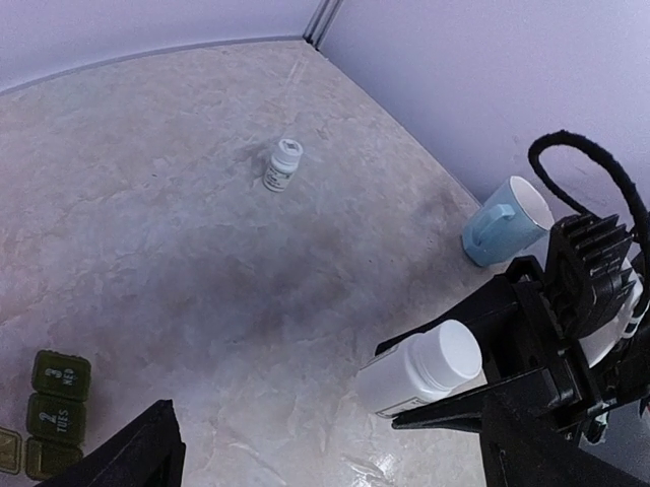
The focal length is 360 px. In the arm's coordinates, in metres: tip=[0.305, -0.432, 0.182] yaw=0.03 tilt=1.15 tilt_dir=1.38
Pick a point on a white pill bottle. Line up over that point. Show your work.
White pill bottle: pixel (421, 368)
Where the gripper would land: (228, 449)
Gap right in the image: about 0.050 m
Gap up in the image: about 0.025 m
Image right, in the arm's axes = (cos(yaw), sin(yaw)) = (cos(0.03), sin(0.03)) = (1.000, 0.030)
Image up, in the arm's axes = (-sin(yaw), cos(yaw)) = (-0.030, 1.000)
Move = gap right * image right + gap up * image up = 0.050 * (1.000, 0.030) + 0.025 * (-0.030, 1.000) = (0.049, 0.027) m
New position = tip + move = (0.305, -0.432) + (0.049, 0.027) = (0.354, -0.405) m
Distance to move = sqrt(0.049^2 + 0.027^2) = 0.056 m
Already lined up (within 0.02 m)? 0.056 >= 0.02, so no
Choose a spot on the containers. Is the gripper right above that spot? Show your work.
Containers: pixel (54, 409)
Where the gripper would land: (228, 449)
Gap right in the image: about -0.121 m
Gap up in the image: about 0.002 m
Image right, in the arm's axes = (cos(yaw), sin(yaw)) = (cos(0.03), sin(0.03)) = (1.000, 0.030)
Image up, in the arm's axes = (-sin(yaw), cos(yaw)) = (-0.030, 1.000)
Move = gap right * image right + gap up * image up = -0.121 * (1.000, 0.030) + 0.002 * (-0.030, 1.000) = (-0.121, -0.002) m
New position = tip + move = (0.305, -0.432) + (-0.121, -0.002) = (0.184, -0.434) m
Distance to move = sqrt((-0.121)^2 + (-0.002)^2) = 0.121 m
Lined up (within 0.02 m)? 0.121 >= 0.02, so no
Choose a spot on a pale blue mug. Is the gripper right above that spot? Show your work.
Pale blue mug: pixel (504, 219)
Where the gripper would land: (228, 449)
Gap right in the image: about 0.264 m
Gap up in the image: about 0.229 m
Image right, in the arm's axes = (cos(yaw), sin(yaw)) = (cos(0.03), sin(0.03)) = (1.000, 0.030)
Image up, in the arm's axes = (-sin(yaw), cos(yaw)) = (-0.030, 1.000)
Move = gap right * image right + gap up * image up = 0.264 * (1.000, 0.030) + 0.229 * (-0.030, 1.000) = (0.257, 0.237) m
New position = tip + move = (0.305, -0.432) + (0.257, 0.237) = (0.562, -0.195) m
Distance to move = sqrt(0.257^2 + 0.237^2) = 0.350 m
Lined up (within 0.02 m)? 0.350 >= 0.02, so no
